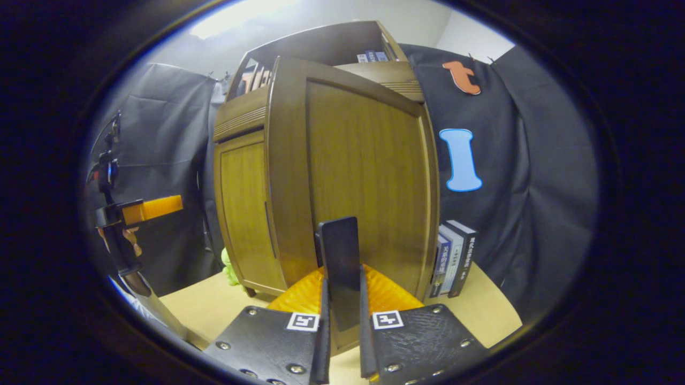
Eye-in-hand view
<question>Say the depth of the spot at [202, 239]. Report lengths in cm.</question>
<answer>59.6 centimetres.</answer>
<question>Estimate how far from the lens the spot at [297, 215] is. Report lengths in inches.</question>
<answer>5.3 inches.</answer>
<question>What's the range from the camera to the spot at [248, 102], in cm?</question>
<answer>30.1 centimetres.</answer>
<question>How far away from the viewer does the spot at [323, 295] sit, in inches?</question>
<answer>3.4 inches.</answer>
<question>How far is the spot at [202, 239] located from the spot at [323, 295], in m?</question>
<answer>0.862 metres.</answer>
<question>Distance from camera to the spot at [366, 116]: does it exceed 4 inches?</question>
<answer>Yes.</answer>
